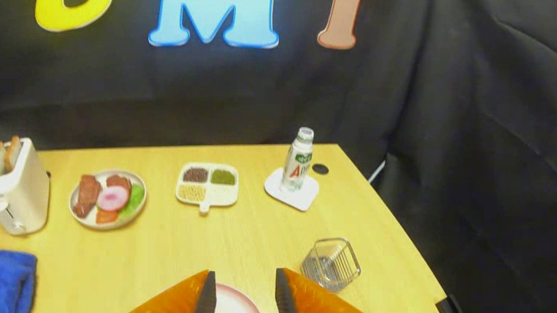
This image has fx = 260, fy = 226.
1. Depth estimate for the spot at (234, 219), please. Use centimeters.
59.1 cm
2. How far apart are the spot at (342, 269) and the table at (180, 256) in real space, point to point? Use centimeters.
33.4 cm
3. What's the distance from my viewpoint to the table at (180, 256)? Use centimeters.
46.4 cm
4. distance from camera to the spot at (57, 226)? Use centimeters.
42.7 cm
5. Checking: how far is the spot at (299, 246) from my camera right now? Use centimeters.
55.1 cm
6. Depth to the spot at (342, 269), please. Use centimeters.
47.0 cm
